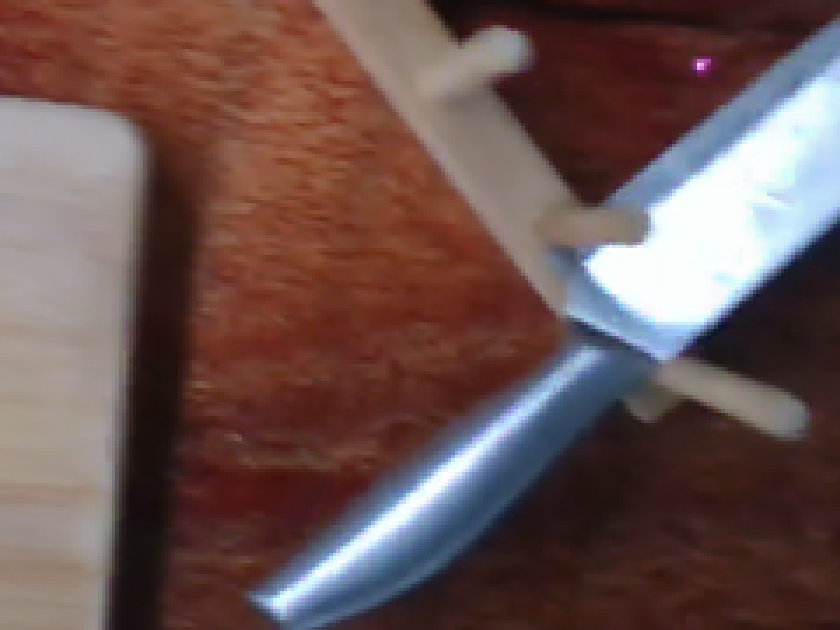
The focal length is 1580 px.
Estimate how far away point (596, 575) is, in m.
0.42
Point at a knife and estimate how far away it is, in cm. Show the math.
Position in the image: (803, 145)
Edges: (669, 152), (772, 271)
Size in the image = sqrt((772 - 669)^2 + (271 - 152)^2) = 157 px
Physical size: about 3.9 cm
Distance = focal length * physical size / size in the image = 1580 * 3.9 / 157 = 39.2 cm
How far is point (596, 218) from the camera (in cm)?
37.4
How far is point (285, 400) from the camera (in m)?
0.42
